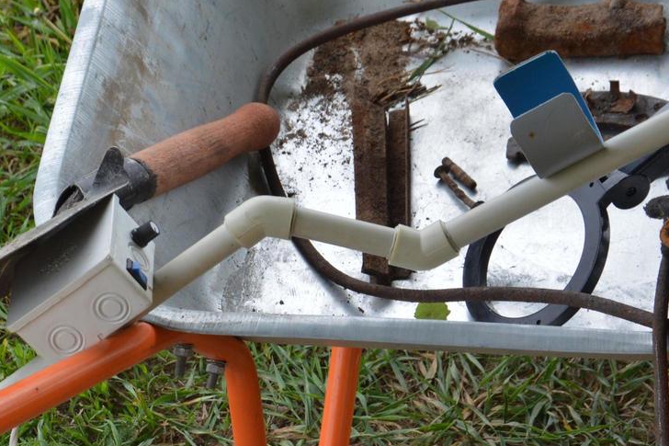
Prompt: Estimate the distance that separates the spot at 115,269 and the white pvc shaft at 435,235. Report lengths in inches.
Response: 9.0 in

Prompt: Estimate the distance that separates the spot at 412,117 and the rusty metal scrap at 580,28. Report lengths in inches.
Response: 7.4 in

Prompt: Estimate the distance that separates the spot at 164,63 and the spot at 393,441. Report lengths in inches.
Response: 21.8 in

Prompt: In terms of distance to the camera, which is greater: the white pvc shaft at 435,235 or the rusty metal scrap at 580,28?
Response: the rusty metal scrap

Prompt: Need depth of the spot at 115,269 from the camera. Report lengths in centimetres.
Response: 117.6 cm

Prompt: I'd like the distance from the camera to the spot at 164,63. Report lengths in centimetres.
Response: 150.6 cm

